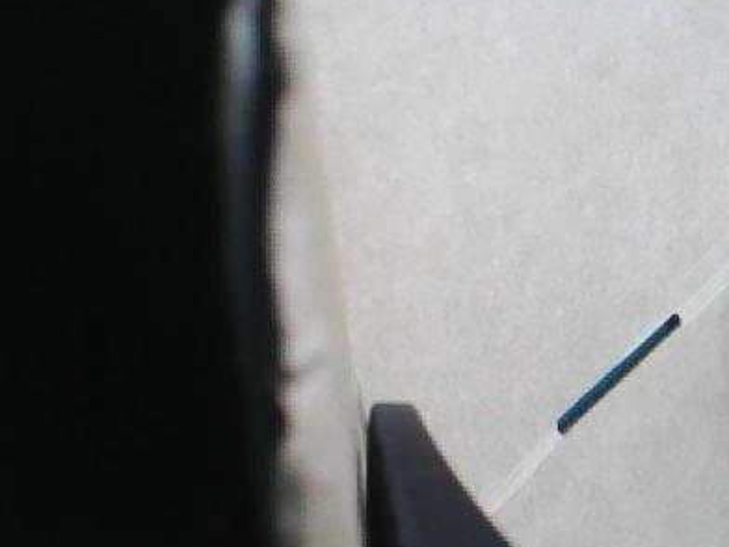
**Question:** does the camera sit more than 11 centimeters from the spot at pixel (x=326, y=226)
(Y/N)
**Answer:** Y

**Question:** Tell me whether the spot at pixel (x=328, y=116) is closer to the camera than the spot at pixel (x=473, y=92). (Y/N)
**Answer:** Y

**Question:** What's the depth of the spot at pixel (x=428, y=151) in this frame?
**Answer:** 17.6 centimeters

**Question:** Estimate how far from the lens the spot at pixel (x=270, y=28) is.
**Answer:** 14.9 centimeters

